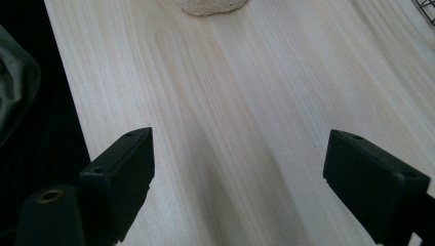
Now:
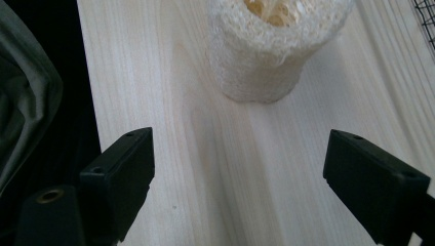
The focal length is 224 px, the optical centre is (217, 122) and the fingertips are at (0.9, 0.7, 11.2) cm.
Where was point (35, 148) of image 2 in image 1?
[17, 131]
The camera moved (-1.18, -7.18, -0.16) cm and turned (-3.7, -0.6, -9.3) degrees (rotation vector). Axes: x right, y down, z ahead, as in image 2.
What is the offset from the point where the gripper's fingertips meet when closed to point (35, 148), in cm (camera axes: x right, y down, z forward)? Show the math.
Same point in image 1: (17, 131)
Lens distortion: small
Without the rotation = (17, 131) rotated by (3.7, 0.6, 9.3) degrees = (23, 84)
Shift in y = 84 - 148 = -64 px
Pixels from centre = 84 - 122 = -38 px
Depth = (focal length · move down - pixels from centre · move ahead) / shift = (224 · (-7.18) - (-38) · (-0.16)) / (-64) = (-1608.32 - 6.08) / (-64) = -1614.4 / (-64) = 25.2 cm
Right of the camera ≈ -20.7 cm
Down from the camera ≈ 2.9 cm
From the fingertips = (right, down, depth) - fingertips = (-20.7, 2.9, 25.2) - (0.9, 0.7, 11.2) = (-21.6, 2.2, 14.0) cm
Between the fingers? no
